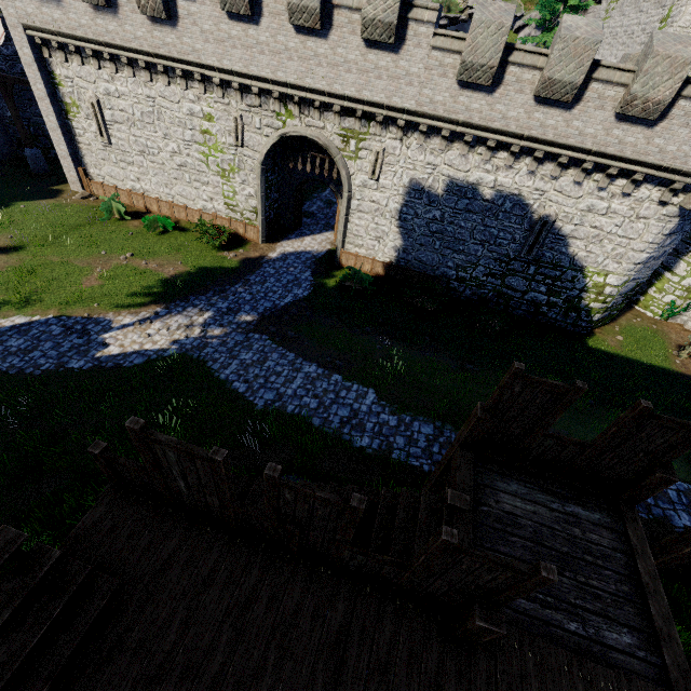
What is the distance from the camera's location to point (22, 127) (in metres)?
22.2

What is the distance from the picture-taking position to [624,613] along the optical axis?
5.16 meters

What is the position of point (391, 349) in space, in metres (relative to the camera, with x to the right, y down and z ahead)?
(2.04, 0.17, 15.34)

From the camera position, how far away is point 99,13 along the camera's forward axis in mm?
15805

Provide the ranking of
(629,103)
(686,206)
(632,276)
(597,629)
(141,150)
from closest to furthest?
(597,629)
(629,103)
(686,206)
(632,276)
(141,150)

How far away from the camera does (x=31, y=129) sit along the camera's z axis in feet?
80.0

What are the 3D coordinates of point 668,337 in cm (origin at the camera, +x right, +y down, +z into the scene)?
(1897, -47, 2027)

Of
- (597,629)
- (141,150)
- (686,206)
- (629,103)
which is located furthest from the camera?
(141,150)

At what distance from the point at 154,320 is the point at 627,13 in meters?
34.8

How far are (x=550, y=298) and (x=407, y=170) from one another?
10.2 meters

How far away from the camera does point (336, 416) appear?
11.7 metres

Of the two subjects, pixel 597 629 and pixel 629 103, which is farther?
pixel 629 103

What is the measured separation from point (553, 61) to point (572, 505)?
14.6m

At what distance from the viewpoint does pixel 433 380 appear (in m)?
13.5

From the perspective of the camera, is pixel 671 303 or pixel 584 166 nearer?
pixel 584 166

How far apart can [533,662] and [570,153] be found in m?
16.8

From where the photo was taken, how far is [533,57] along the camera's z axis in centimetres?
1266

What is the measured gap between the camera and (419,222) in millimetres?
18094

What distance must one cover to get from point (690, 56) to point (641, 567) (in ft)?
50.9

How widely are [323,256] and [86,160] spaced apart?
52.4 feet

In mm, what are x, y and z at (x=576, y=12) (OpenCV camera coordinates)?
(17847, -25789, 26750)

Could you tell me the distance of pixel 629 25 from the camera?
855 inches

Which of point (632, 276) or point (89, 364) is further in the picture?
point (632, 276)
